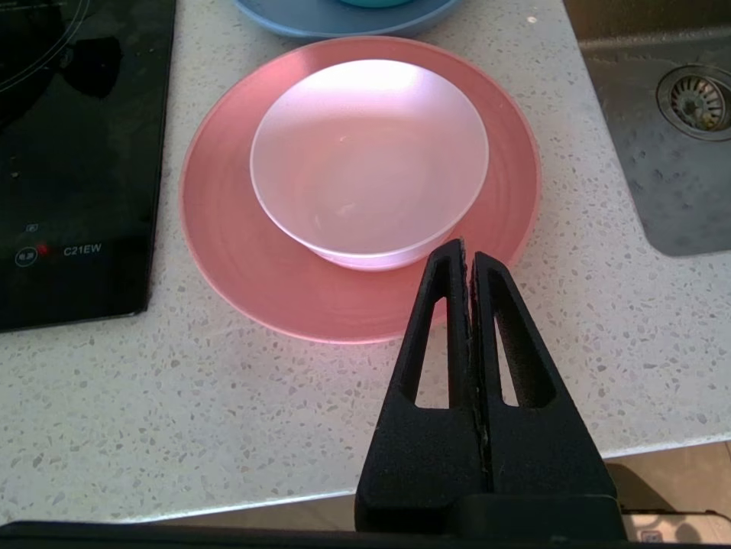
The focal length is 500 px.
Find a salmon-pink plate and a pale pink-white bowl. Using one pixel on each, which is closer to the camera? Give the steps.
Salmon-pink plate: pixel (323, 303), depth ≈ 25.3 cm
Pale pink-white bowl: pixel (370, 140), depth ≈ 28.6 cm
Compare the depths: 25.3 < 28.6
Answer: salmon-pink plate
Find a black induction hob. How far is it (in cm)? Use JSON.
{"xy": [48, 67], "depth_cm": 34.1}
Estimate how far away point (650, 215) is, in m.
0.294
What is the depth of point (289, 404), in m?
0.250
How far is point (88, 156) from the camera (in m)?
0.311
